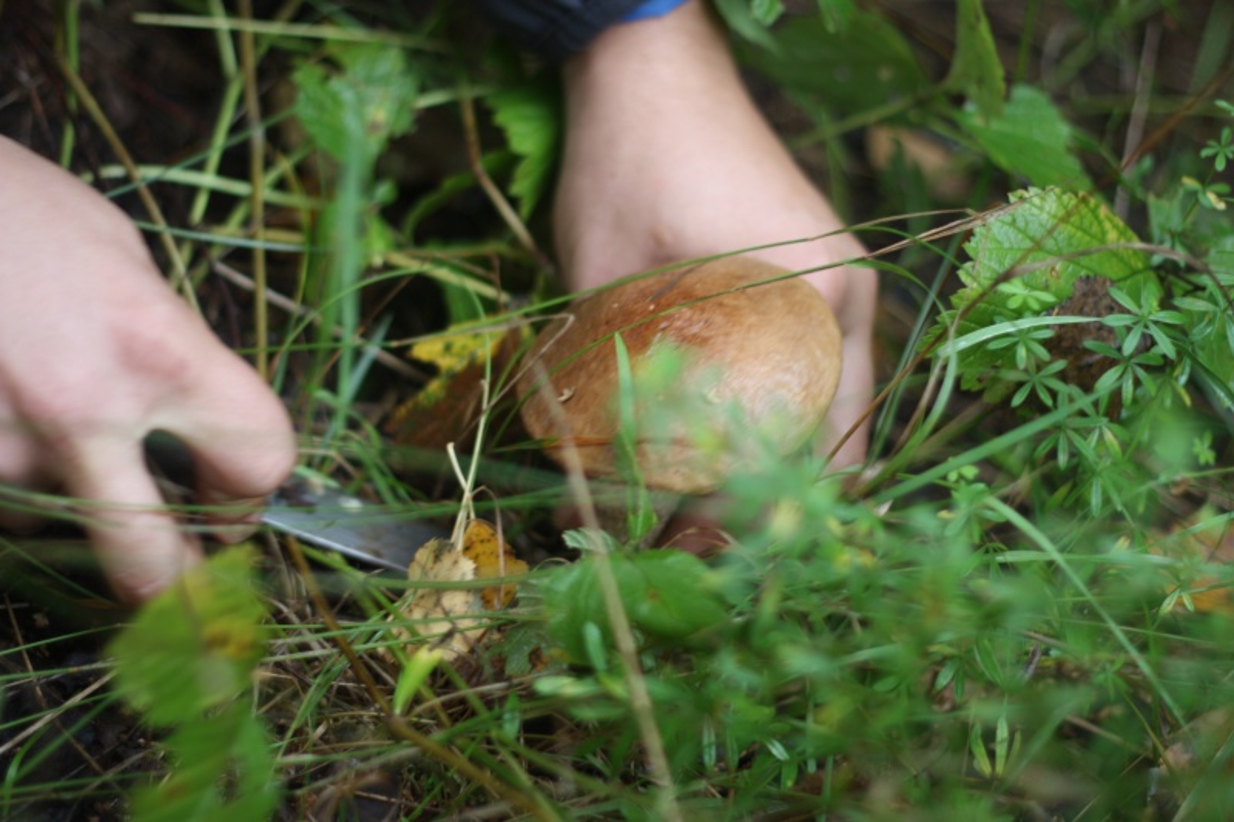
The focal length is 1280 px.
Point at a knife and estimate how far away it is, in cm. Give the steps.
Pixel: (315, 509)
Opposite edges: (148, 449), (449, 537)
Size in pixels = √((449 − 148)² + (537 − 449)²) = 314 px
Real size ≈ 10.8 cm
Depth = focal length × real size ÷ size in pixels = 1280 × 10.8 ÷ 314 = 44.0 cm
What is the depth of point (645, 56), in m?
0.51
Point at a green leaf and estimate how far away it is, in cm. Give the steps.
Pixel: (1038, 269)
Opposite edges: (937, 352), (1112, 213)
Size in pixels = √((1112 − 937)² + (352 − 213)²) = 223 px
Real size ≈ 7.1 cm
Depth = focal length × real size ÷ size in pixels = 1280 × 7.1 ÷ 223 = 40.8 cm
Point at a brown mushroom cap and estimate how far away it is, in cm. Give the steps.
Pixel: (719, 367)
Opposite edges: (522, 398), (839, 333)
Size in pixels = √((839 − 522)² + (398 − 333)²) = 324 px
Real size ≈ 9.8 cm
Depth = focal length × real size ÷ size in pixels = 1280 × 9.8 ÷ 324 = 38.7 cm
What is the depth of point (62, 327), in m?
0.36
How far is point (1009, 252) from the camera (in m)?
0.40
